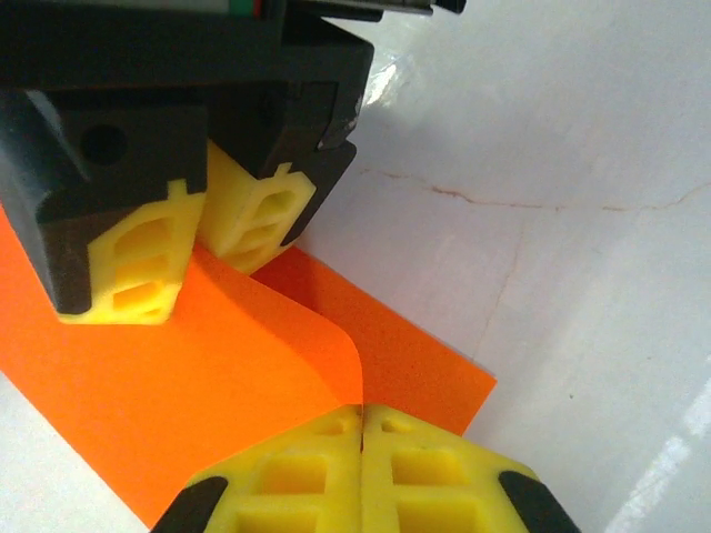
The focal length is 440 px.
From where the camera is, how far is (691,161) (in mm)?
114

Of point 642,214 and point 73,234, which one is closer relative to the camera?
point 73,234

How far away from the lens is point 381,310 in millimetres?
131

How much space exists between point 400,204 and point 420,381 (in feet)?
0.17

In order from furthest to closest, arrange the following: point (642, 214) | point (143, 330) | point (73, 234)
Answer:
point (143, 330) > point (642, 214) > point (73, 234)

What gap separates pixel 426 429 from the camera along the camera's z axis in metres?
0.08

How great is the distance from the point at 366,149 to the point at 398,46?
3.8cm

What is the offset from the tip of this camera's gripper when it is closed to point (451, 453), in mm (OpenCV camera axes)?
(14, -5, -24)

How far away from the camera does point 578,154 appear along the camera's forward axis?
12.3 centimetres

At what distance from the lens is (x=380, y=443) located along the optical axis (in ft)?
0.24

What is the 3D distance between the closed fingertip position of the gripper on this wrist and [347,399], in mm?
31

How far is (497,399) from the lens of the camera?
0.386ft

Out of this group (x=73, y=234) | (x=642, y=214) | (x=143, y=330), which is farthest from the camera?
(x=143, y=330)

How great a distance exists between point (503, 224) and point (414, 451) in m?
0.08

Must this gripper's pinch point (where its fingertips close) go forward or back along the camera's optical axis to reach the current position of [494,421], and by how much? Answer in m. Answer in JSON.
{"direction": "forward", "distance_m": 0.023}

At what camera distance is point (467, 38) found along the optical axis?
0.14 m

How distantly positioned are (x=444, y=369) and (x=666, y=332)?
56mm

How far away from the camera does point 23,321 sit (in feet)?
0.49

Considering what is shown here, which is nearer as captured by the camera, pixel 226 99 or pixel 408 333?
pixel 226 99

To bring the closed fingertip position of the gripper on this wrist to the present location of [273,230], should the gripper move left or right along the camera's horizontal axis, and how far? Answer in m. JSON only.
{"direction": "left", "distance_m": 0.022}

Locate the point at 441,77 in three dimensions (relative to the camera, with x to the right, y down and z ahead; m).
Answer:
(0.027, -0.060, 0.139)

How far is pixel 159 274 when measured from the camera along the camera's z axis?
0.09 meters

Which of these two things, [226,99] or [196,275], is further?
[196,275]

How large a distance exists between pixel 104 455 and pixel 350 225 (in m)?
0.11

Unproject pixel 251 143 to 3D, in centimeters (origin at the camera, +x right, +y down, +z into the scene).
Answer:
(-2.0, -2.3, 8.3)

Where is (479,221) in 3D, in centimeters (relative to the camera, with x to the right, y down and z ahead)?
(3.6, -1.3, 12.7)

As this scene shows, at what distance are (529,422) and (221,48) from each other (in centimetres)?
11.0
